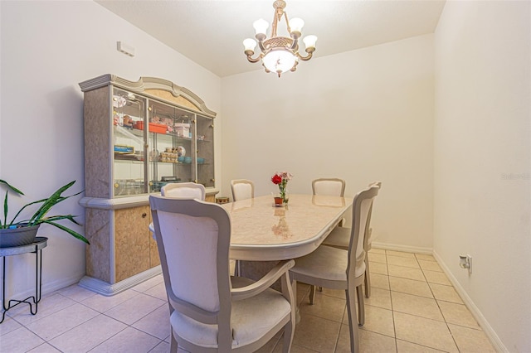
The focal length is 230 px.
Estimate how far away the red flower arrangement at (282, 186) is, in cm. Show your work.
Endpoints: (284, 171), (278, 204)
Real span ≈ 30.7 cm
Span in the image = √((284 − 278)² + (204 − 171)²) = 34 px
Depth = focal length × real span ÷ span in the image = 230 × 30.7 ÷ 34 = 207.7 cm
